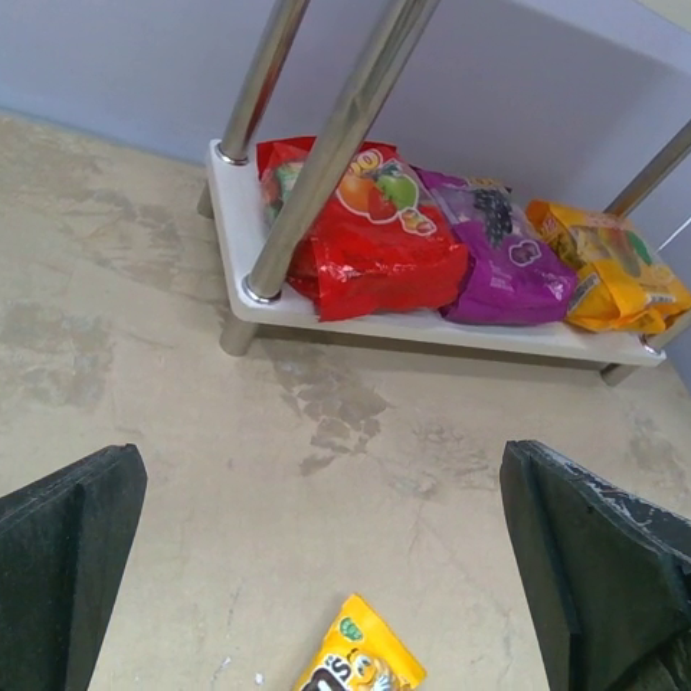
how much further forward from fingertips to the yellow packet near 362,662 Answer: Around 2.7cm
Before grasping the yellow packet near 362,662, does the gripper need to go left? (Y/N) Answer: N
